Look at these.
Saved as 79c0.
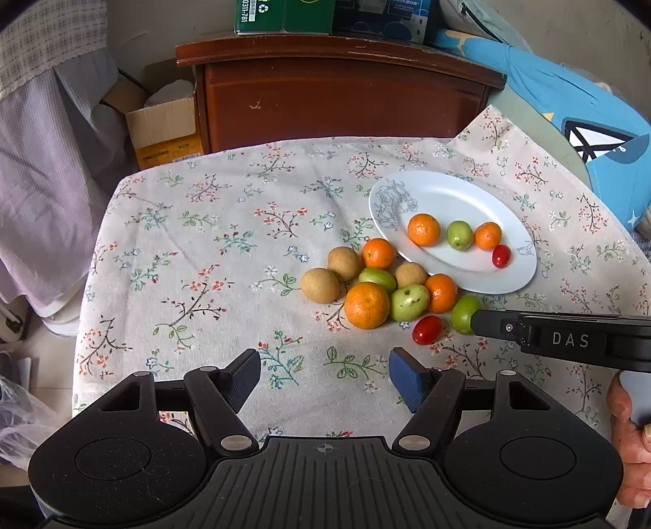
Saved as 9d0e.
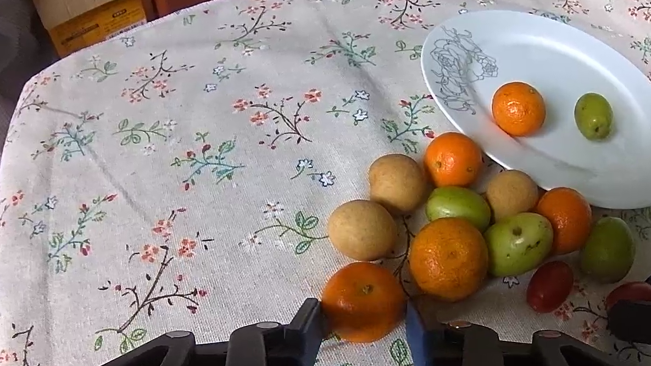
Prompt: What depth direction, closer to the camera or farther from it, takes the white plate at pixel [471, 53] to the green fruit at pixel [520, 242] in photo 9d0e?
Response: closer

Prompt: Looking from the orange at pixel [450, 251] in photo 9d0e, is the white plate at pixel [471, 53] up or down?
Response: up

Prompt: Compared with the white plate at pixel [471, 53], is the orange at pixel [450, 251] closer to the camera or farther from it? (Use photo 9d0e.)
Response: closer

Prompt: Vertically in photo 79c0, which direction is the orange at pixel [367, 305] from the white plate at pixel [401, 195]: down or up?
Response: down

